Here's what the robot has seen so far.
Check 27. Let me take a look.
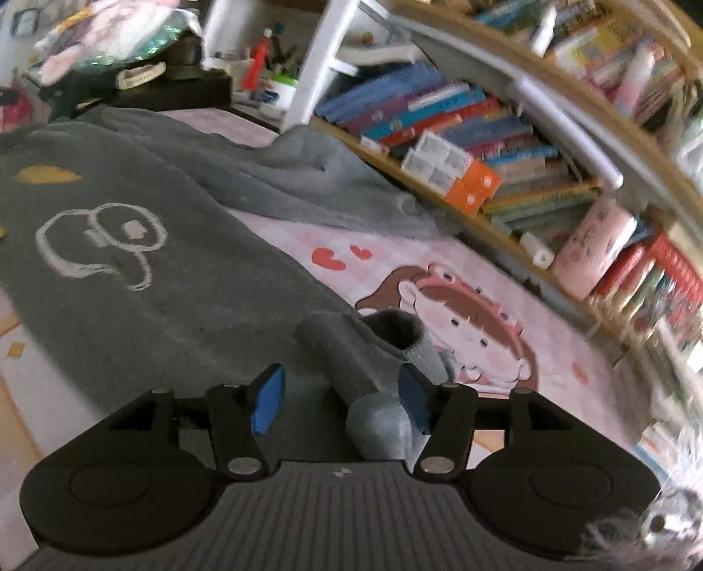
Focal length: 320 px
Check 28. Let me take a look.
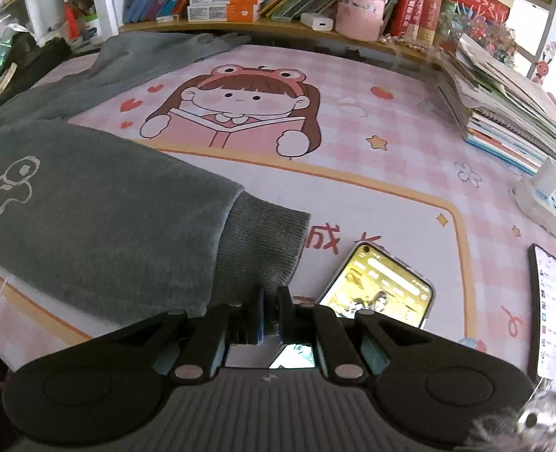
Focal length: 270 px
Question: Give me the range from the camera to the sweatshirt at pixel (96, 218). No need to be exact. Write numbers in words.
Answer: Seventeen centimetres

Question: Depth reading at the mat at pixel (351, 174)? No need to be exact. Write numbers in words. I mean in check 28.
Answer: Twenty-five centimetres

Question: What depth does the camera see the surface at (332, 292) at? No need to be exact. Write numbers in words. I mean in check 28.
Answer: Eighteen centimetres

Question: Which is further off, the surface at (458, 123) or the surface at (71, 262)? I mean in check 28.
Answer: The surface at (458, 123)

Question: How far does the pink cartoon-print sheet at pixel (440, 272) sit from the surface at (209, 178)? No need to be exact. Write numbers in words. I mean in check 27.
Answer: Twenty-eight centimetres

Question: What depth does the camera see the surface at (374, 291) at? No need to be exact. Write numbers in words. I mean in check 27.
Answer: Thirty centimetres

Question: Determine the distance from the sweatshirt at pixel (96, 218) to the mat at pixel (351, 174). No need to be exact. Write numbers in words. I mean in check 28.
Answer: Twenty-three centimetres

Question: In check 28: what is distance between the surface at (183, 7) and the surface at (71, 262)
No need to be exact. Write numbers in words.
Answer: Sixty centimetres

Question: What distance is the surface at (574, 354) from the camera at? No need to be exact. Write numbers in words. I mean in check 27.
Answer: Thirty-eight centimetres

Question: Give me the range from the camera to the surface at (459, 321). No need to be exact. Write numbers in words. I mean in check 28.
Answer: Eighteen centimetres

